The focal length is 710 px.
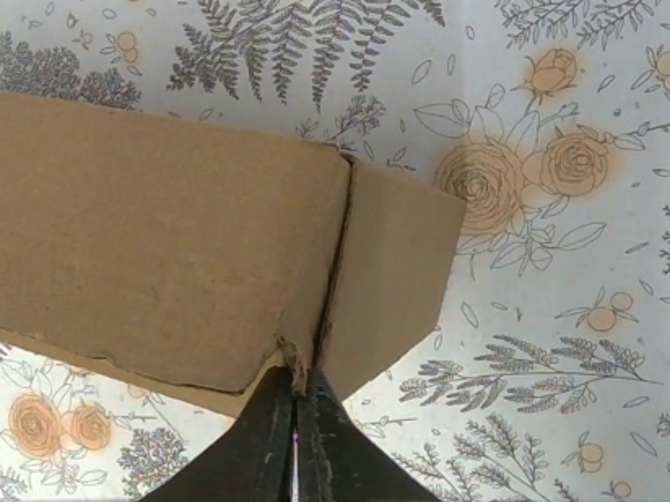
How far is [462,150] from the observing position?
0.32 metres

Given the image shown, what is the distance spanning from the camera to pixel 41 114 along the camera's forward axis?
0.17 metres

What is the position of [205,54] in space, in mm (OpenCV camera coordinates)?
(-65, -97, 353)

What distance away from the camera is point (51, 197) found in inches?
6.24

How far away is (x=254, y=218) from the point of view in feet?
0.48

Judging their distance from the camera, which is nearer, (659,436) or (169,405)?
(659,436)

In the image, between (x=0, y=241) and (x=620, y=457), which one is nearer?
(x=0, y=241)

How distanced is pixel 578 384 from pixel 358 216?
0.639 ft

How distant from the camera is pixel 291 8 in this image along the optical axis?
338mm

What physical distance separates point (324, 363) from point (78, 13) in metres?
0.30

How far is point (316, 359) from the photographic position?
0.15 meters

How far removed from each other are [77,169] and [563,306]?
0.728ft

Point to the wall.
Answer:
[12, 225]

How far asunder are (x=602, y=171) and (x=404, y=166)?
84mm

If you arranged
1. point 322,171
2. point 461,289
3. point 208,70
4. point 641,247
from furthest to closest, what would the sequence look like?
point 208,70
point 461,289
point 641,247
point 322,171

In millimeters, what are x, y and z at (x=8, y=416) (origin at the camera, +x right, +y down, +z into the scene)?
(-198, 101, 411)

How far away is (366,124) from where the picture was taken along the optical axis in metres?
0.33

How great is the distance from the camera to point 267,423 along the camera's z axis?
0.11 m
